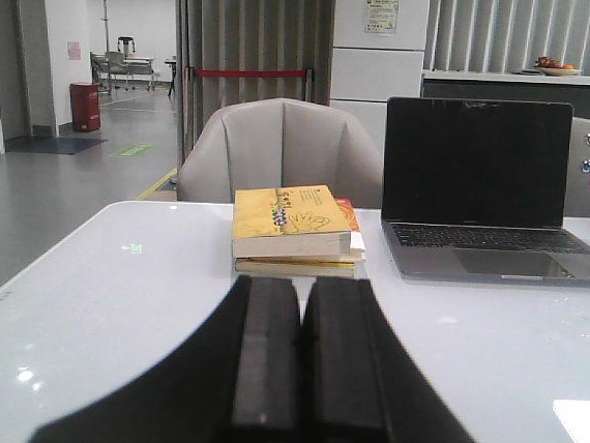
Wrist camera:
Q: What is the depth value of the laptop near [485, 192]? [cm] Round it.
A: Roughly 83 centimeters from the viewpoint.
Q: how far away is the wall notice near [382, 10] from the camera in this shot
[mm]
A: That's 2959 millimeters.
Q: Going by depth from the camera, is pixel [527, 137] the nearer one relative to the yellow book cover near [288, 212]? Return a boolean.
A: False
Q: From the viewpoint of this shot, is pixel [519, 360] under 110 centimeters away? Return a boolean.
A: True
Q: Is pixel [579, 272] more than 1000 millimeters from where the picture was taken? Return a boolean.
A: False
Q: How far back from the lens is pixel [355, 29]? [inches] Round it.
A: Approximately 119 inches.
